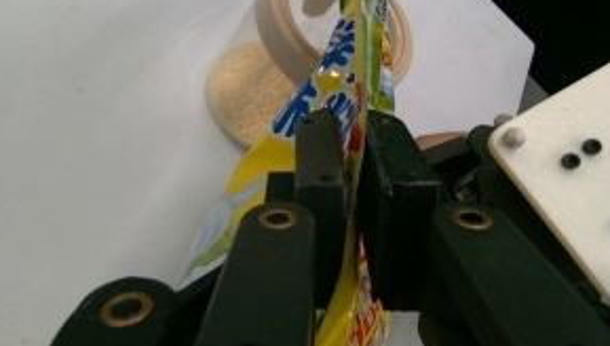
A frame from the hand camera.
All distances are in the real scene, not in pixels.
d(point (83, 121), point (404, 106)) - 22 centimetres
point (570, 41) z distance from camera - 109 centimetres
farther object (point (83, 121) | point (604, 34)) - point (604, 34)
